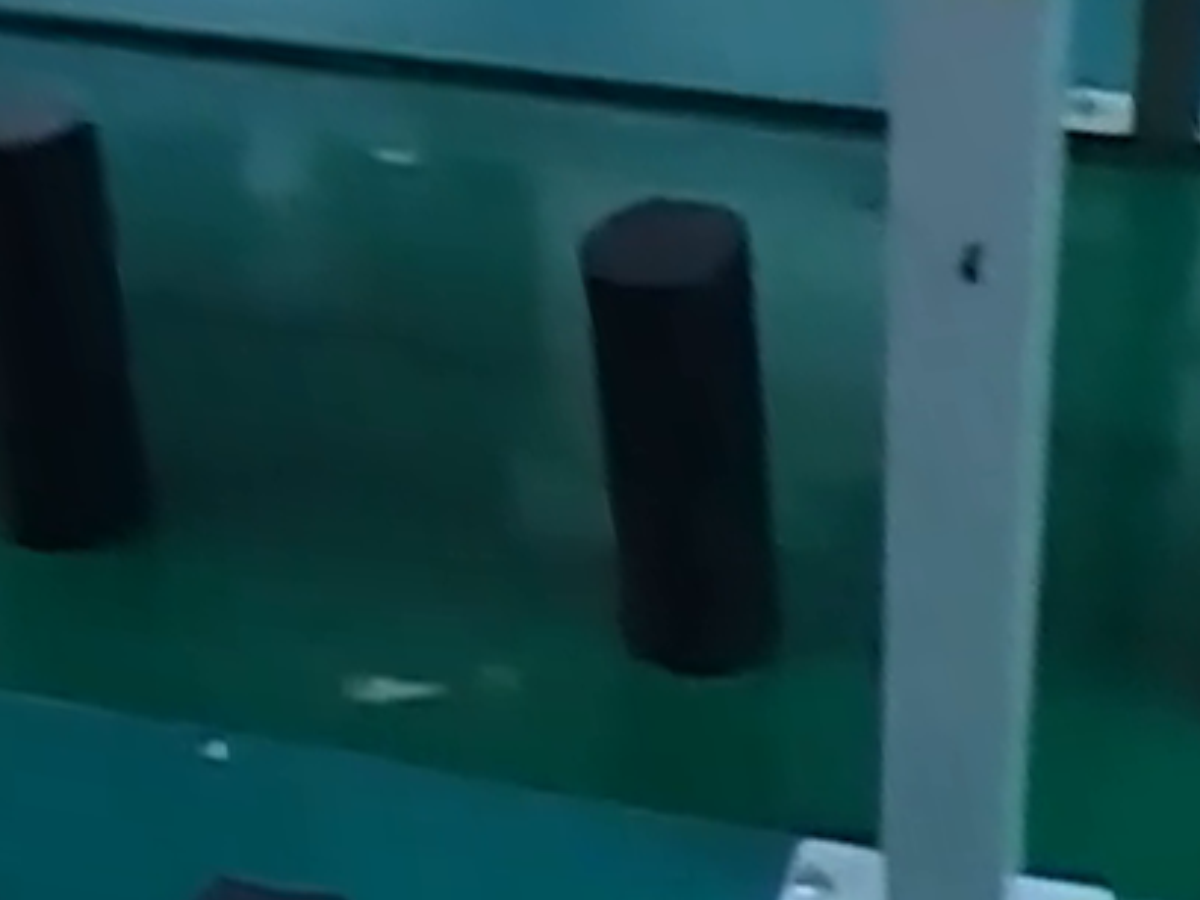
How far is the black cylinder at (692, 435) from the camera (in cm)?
75.5
